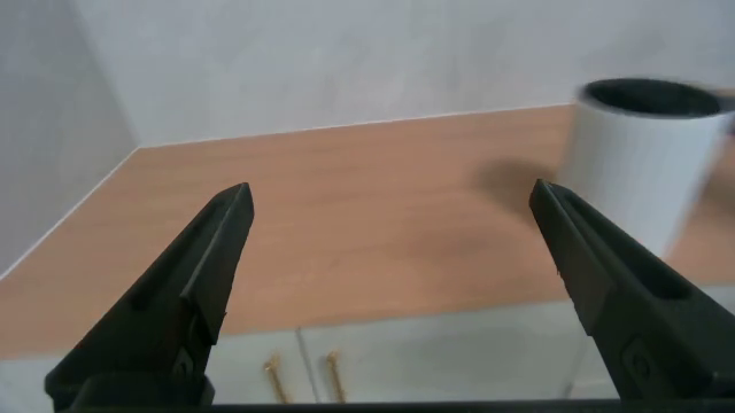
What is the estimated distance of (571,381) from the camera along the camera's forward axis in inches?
24.52

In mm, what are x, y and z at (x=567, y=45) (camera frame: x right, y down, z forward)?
(477, -392, 869)

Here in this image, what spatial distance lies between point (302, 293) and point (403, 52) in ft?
2.026

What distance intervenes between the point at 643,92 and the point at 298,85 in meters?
0.661

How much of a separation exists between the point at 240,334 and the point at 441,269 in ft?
0.846

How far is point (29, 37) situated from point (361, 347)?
753 millimetres

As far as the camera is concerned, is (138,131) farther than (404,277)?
Yes

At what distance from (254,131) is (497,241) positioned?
0.648 metres

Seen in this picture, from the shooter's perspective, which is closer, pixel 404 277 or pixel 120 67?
pixel 404 277

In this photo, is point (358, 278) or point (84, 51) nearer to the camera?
point (358, 278)

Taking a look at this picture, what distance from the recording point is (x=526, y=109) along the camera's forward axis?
0.937 metres

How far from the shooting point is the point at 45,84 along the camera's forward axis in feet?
2.130

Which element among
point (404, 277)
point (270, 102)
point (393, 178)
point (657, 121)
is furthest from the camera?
point (270, 102)

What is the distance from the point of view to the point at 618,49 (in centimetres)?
88.9

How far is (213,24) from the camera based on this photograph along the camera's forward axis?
768 mm

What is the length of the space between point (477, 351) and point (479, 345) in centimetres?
1.6

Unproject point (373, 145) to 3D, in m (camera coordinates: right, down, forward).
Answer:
(0.016, -0.143, 0.814)

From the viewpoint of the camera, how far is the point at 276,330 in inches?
16.67

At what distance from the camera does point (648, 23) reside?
0.862 meters

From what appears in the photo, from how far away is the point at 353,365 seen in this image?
0.500 metres

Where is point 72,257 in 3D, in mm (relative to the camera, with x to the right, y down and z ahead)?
(-449, 72, 559)

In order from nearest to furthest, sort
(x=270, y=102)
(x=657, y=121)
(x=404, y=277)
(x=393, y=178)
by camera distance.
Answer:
(x=657, y=121)
(x=404, y=277)
(x=393, y=178)
(x=270, y=102)

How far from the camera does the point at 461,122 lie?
89.4 centimetres
